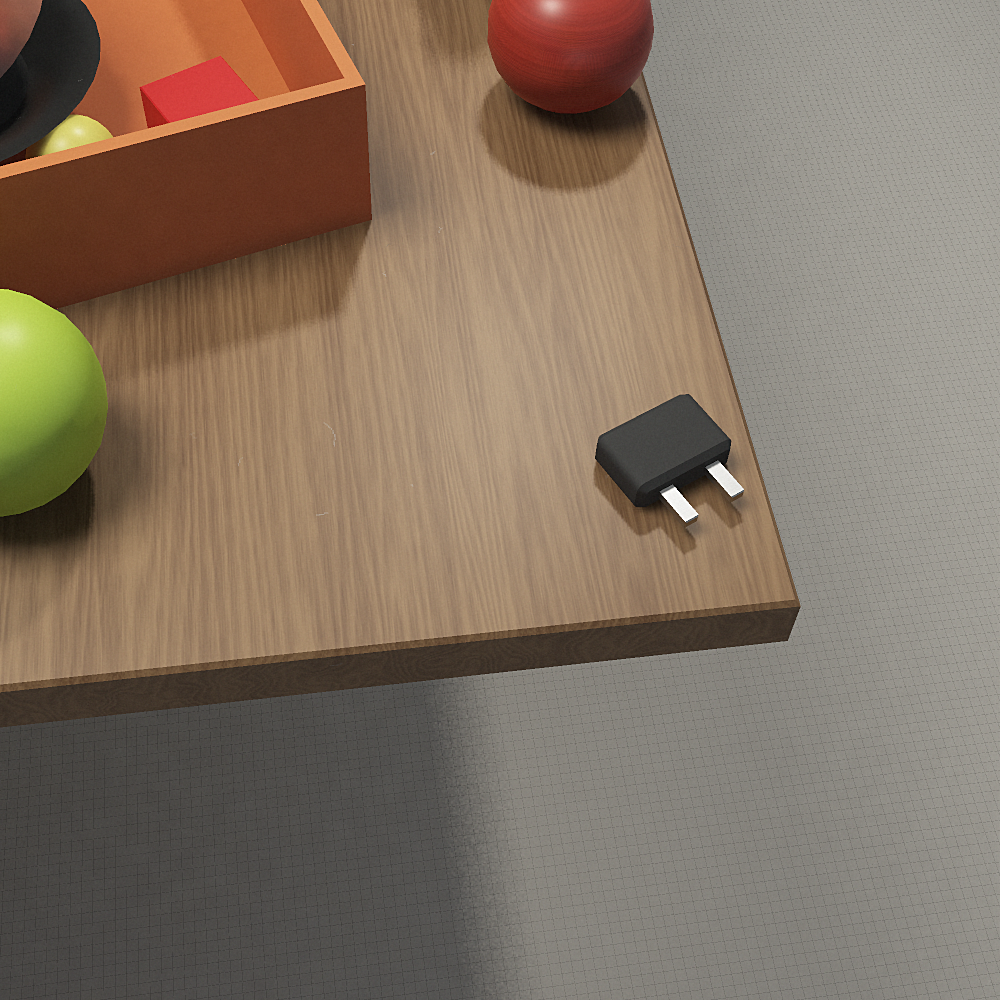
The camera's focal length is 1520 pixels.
Operator: For this image, determine the depth of the surface at <724, 726>. Report lengths in meters.
Robot: 1.516 m
Operator: Guess how far the plug at <668, 456> is from the lens. Report lengths in meters.
Robot: 0.583 m
Operator: What's the camera's distance to the surface at <106, 45>? Report lengths in meters.
Robot: 0.728 m
Operator: At what distance from the camera does the surface at <866, 124> appear? Report lengths in meters.
Robot: 2.036 m
